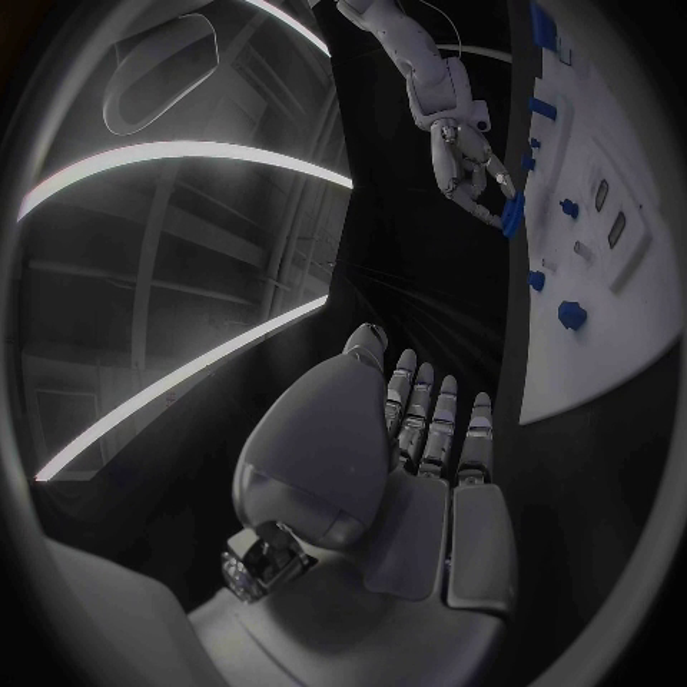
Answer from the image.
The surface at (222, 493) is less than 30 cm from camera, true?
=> No.
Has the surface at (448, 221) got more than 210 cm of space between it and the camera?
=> No.
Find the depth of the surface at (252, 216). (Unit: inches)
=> 76.3
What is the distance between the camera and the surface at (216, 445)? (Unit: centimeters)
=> 57.8
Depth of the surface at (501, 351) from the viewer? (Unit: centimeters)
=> 76.4
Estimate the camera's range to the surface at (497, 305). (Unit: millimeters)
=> 849
